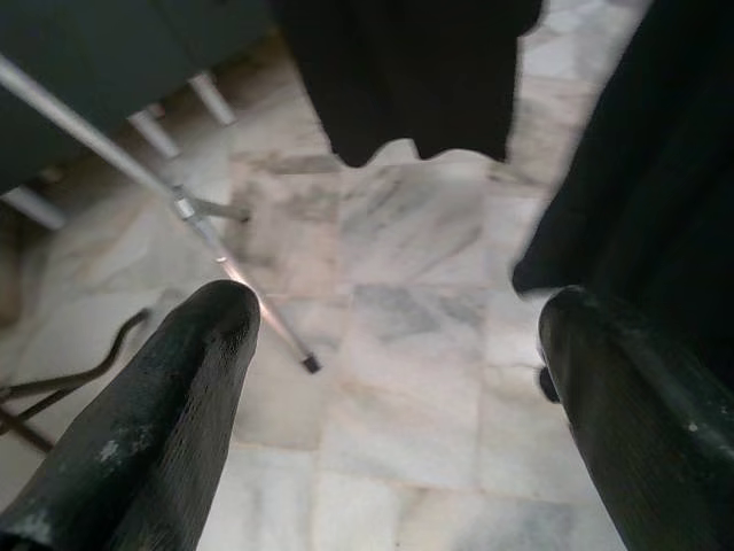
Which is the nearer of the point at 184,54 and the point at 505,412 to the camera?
the point at 505,412

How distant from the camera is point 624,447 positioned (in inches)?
2.83

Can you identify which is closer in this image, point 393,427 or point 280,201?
point 393,427

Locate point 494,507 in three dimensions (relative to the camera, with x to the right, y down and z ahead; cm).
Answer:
(18.1, 32.9, 65.6)

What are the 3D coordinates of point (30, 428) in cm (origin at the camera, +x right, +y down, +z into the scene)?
(-50.4, 22.3, 67.7)

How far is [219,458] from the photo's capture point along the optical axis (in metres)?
0.079

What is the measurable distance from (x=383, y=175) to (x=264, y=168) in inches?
12.27

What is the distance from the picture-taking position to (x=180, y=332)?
0.071m

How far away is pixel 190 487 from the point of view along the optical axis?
0.213 ft

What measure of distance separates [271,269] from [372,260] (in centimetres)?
21.7

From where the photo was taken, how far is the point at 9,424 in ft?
2.108

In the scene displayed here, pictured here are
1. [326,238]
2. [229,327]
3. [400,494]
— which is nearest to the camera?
[229,327]

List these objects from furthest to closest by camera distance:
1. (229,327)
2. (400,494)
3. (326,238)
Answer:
(326,238)
(400,494)
(229,327)

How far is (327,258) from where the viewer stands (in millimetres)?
927

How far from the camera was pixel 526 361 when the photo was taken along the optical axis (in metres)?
0.739

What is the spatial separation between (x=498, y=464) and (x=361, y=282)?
0.394 meters

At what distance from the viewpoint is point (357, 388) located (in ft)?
2.619

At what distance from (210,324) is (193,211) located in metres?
0.686

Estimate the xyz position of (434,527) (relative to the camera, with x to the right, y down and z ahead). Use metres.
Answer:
(0.095, 0.364, 0.669)

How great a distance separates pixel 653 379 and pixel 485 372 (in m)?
0.713

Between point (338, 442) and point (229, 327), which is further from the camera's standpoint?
point (338, 442)

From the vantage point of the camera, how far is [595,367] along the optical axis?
79 mm

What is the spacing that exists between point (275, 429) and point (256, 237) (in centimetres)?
42.0
